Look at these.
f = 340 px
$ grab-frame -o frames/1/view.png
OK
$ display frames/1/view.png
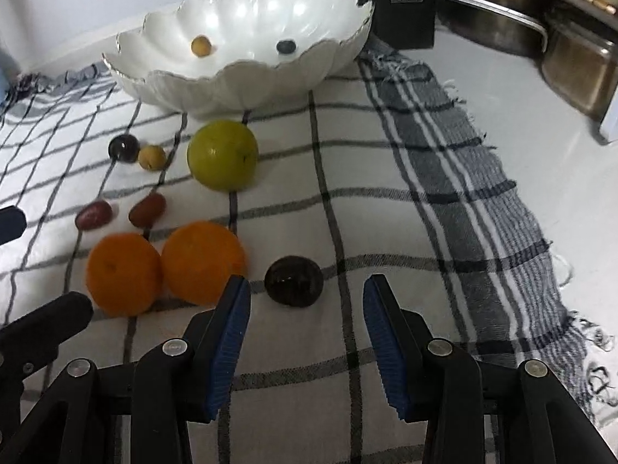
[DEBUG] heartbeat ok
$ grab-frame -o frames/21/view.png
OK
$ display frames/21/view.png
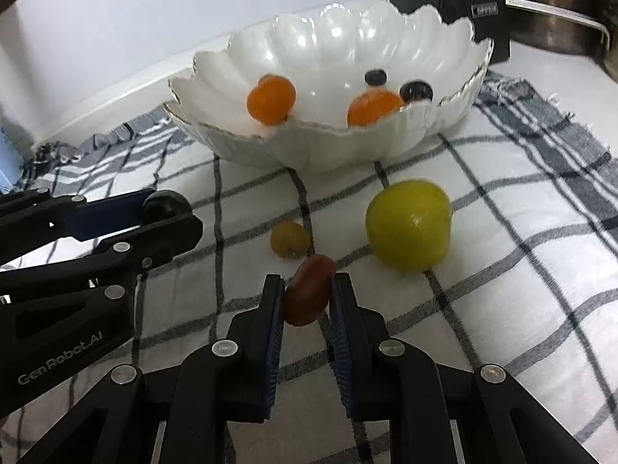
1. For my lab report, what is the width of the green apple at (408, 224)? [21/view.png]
I'd say 43 millimeters.
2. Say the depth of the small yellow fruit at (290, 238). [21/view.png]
About 192 millimeters from the camera.
